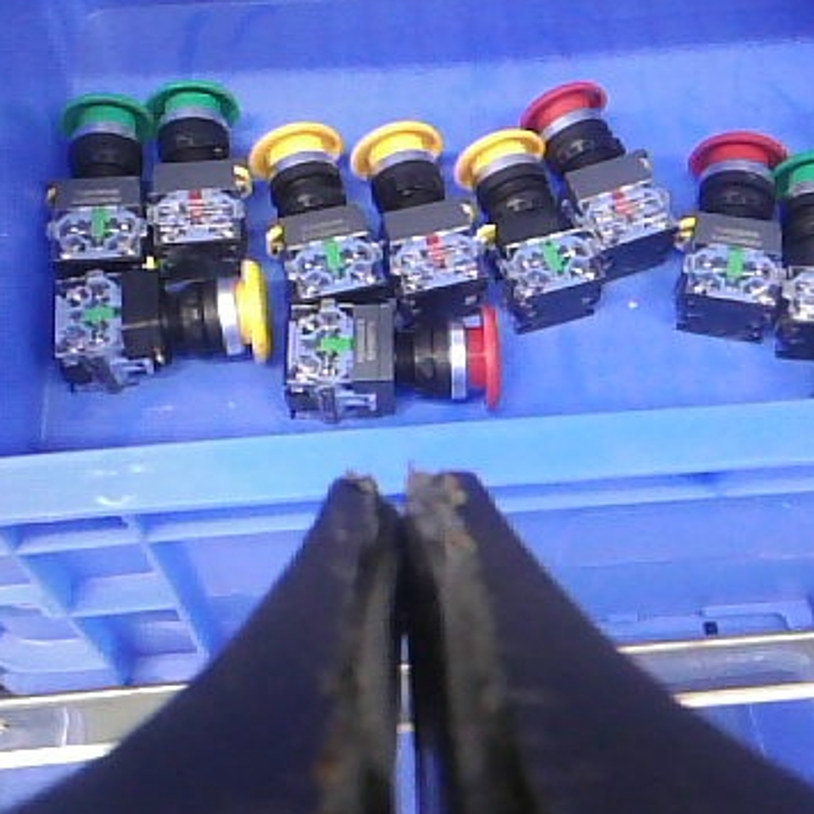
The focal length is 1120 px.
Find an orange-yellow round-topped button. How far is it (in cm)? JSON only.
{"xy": [512, 141], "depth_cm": 44.6}
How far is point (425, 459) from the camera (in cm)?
23.7
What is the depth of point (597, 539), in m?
0.294
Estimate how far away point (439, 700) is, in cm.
9.5
